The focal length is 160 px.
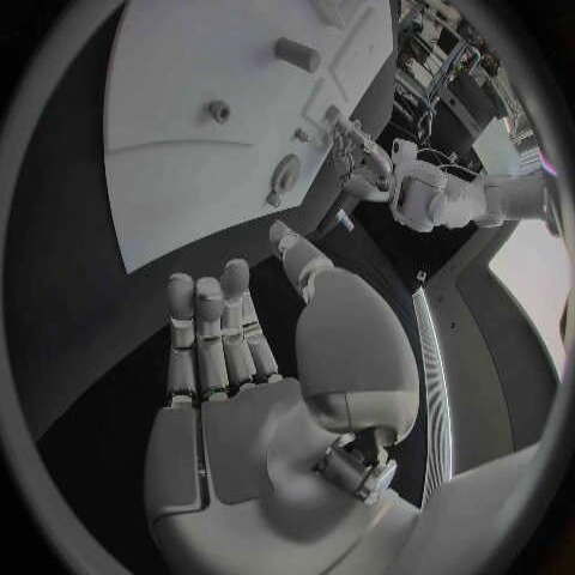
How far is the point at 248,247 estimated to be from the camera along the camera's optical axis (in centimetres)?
35.5

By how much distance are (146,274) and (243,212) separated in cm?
15.7

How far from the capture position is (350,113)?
0.24 m

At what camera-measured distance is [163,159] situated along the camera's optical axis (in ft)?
0.29

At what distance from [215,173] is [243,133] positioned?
4.4 cm

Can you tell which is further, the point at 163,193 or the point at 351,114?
the point at 351,114

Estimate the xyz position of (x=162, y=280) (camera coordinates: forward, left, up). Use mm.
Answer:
(195, 173, 7)

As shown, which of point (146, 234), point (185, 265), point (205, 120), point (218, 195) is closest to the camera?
point (205, 120)

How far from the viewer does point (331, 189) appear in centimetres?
54.2

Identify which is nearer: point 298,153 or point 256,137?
point 256,137

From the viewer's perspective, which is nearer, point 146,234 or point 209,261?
point 146,234

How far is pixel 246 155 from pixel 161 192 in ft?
0.32

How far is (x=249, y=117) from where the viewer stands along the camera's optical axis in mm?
122

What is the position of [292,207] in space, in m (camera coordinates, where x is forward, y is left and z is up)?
(0.398, -0.027, 0.164)

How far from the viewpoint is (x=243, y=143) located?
141 mm

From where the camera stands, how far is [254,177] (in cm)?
19.9

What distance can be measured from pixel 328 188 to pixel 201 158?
49.6 centimetres

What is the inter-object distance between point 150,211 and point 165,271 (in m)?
0.10

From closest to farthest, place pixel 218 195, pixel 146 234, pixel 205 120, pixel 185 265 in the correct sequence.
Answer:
1. pixel 205 120
2. pixel 146 234
3. pixel 218 195
4. pixel 185 265

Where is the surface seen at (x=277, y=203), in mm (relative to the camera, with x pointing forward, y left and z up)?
(260, 9, 114)

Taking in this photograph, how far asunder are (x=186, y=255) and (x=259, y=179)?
137 mm

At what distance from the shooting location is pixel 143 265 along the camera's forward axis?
14.8 cm

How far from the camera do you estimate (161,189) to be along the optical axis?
10.6cm
